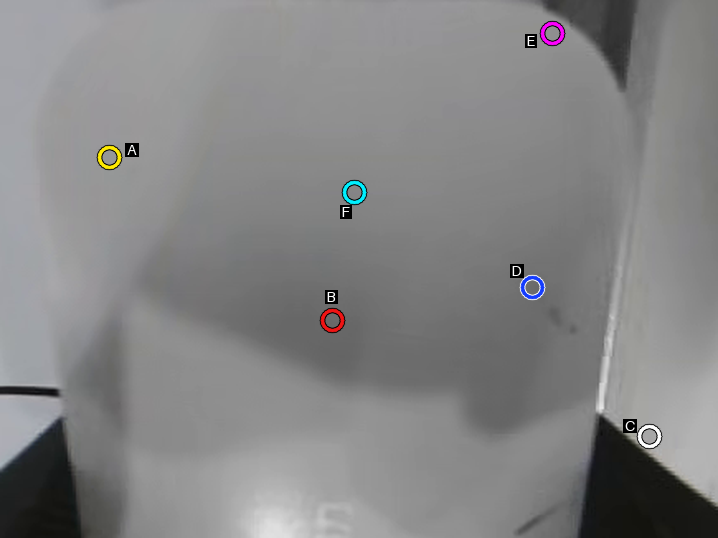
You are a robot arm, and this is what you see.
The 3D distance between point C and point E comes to 5 in.
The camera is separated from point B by 3 in.
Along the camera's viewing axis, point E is 3 in out.
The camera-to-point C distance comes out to 7 in.
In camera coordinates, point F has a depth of 3 in.
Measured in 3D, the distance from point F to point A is 1 in.
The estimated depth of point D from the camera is 3 in.
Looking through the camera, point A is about 3 in away.
